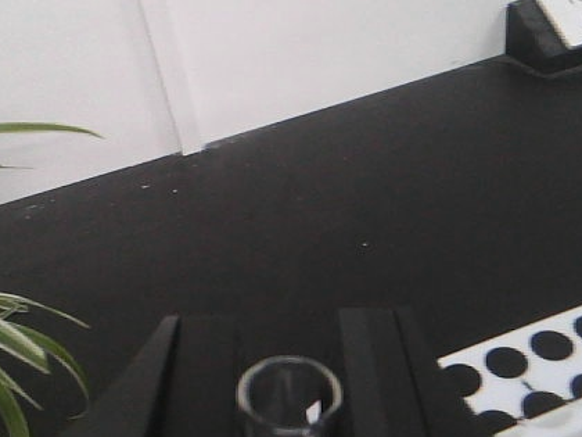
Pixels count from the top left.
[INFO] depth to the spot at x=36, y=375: 22.0 in
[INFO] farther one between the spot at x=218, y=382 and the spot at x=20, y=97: The spot at x=20, y=97
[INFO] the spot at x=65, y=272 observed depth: 26.1 in
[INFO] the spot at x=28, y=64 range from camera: 28.3 in
